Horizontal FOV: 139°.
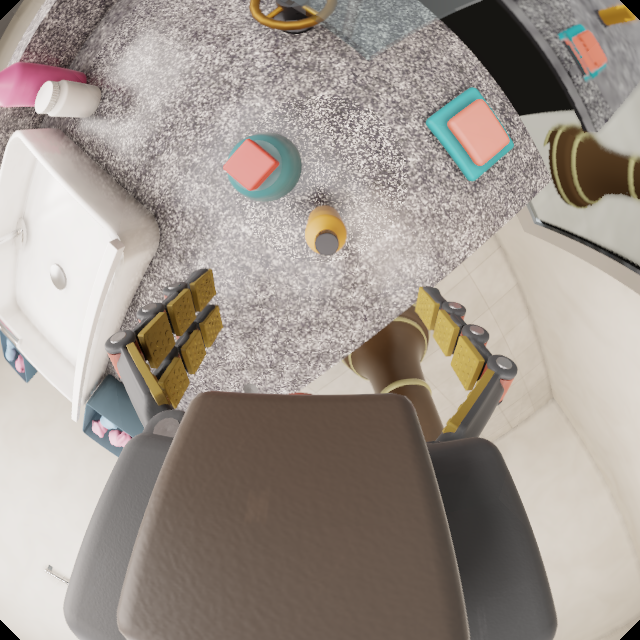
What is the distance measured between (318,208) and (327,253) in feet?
0.43

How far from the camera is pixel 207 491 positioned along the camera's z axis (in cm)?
2.1

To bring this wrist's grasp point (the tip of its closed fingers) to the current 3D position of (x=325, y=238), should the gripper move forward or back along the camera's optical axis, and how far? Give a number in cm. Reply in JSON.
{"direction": "forward", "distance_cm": 9.8}

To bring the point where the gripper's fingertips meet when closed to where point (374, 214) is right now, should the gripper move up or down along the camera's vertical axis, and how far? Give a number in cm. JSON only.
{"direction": "up", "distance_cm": 15.7}

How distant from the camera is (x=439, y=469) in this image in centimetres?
4.2

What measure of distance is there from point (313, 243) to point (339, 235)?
1.27 inches

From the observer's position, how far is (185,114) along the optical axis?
30.2cm

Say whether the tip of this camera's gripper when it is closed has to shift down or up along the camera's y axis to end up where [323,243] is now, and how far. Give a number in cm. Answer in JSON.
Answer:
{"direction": "up", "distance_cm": 6.6}

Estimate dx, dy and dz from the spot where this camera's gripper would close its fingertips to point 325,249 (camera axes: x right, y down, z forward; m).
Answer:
(0.008, -0.060, 0.105)

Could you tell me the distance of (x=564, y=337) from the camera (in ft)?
3.54

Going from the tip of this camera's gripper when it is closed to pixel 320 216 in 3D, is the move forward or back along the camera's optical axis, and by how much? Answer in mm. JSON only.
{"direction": "forward", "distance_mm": 129}

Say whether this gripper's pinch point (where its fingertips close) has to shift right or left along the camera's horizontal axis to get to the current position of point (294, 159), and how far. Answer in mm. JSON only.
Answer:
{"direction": "left", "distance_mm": 34}

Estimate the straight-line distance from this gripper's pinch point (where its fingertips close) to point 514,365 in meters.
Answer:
0.12

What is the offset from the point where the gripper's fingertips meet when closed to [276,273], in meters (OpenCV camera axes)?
(-0.074, -0.067, 0.287)

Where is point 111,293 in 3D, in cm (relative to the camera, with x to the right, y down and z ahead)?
(-34.4, -4.4, 34.0)

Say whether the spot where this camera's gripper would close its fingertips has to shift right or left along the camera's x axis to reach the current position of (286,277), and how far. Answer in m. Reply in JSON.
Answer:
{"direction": "left", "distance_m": 0.057}

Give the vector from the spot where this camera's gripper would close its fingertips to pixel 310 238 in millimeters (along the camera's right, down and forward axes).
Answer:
(-9, -82, 136)

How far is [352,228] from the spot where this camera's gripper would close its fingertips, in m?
0.29

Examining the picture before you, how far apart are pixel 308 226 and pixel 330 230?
0.04 m

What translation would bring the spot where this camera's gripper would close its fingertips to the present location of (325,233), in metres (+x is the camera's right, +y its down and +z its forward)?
(0.008, -0.075, 0.096)
